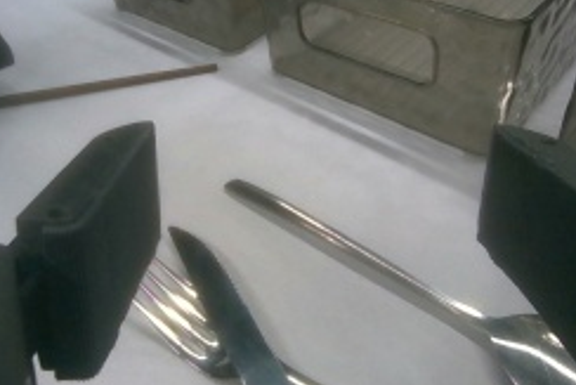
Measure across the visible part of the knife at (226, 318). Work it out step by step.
Actual size ≈ 1.4 cm
Endpoints: (213, 326), (247, 308)
Size in the image = √((247 - 213)² + (326 - 308)²) = 38 px
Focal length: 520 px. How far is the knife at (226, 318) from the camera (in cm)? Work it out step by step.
Distance from the camera = focal length × actual size / size in the image = 520 × 1.4 / 38 = 19.2 cm
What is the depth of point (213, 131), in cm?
29.3
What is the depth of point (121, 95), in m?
0.33
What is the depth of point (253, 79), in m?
0.33
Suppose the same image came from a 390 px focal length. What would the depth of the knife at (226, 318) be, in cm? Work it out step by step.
Distance from the camera = focal length × actual size / size in the image = 390 × 1.4 / 38 = 14.4 cm
